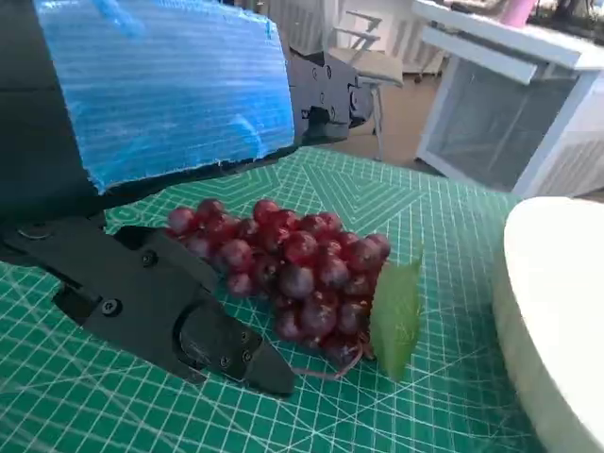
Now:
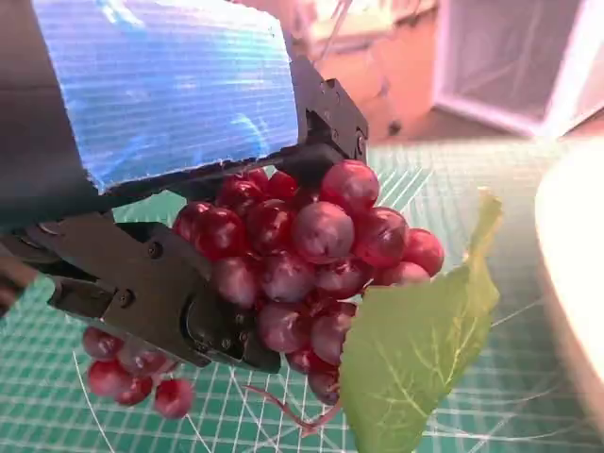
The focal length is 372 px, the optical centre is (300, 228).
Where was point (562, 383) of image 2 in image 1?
[492, 366]
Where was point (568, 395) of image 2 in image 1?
[494, 374]
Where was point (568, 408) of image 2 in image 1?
[492, 382]
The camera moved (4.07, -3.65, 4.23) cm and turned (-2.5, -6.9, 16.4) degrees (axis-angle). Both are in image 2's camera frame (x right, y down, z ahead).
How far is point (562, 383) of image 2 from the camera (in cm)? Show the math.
Match in image 1: (492, 366)
Lens distortion: small
Without the rotation = (492, 366) rotated by (2.5, 6.9, -16.4) degrees = (582, 288)
Disparity in y = 288 − 383 = -95 px
Pixels from centre = 288 − 228 = 60 px
Depth = (focal length × move down − pixels from centre × move ahead) ÷ disparity = (372 × (-3.65) − 60 × 4.23) ÷ (-95) = (-1357.8 − 253.8) ÷ (-95) = -1611.6 ÷ (-95) = 17.0 cm
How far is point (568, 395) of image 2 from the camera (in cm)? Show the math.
Match in image 1: (494, 374)
Lens distortion: small
Without the rotation = (494, 374) rotated by (2.5, 6.9, -16.4) degrees = (586, 296)
Disparity in y = 296 − 395 = -99 px
Pixels from centre = 296 − 228 = 68 px
Depth = (focal length × move down − pixels from centre × move ahead) ÷ disparity = (372 × (-3.65) − 68 × 4.23) ÷ (-99) = (-1357.8 − 287.64) ÷ (-99) = -1645.44 ÷ (-99) = 16.6 cm
